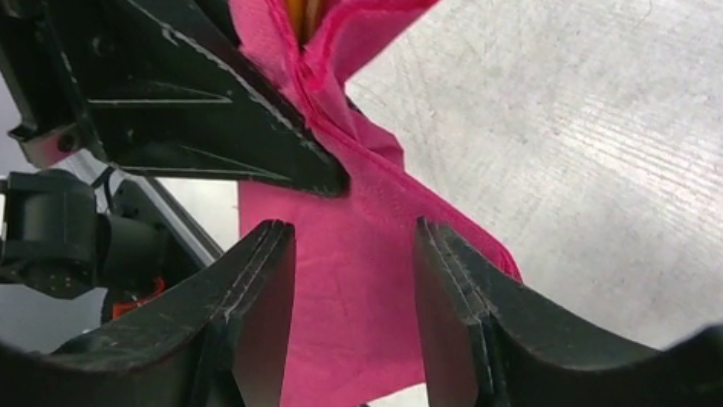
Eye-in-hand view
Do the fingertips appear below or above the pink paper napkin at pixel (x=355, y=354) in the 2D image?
Above

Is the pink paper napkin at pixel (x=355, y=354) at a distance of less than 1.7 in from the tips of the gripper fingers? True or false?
False

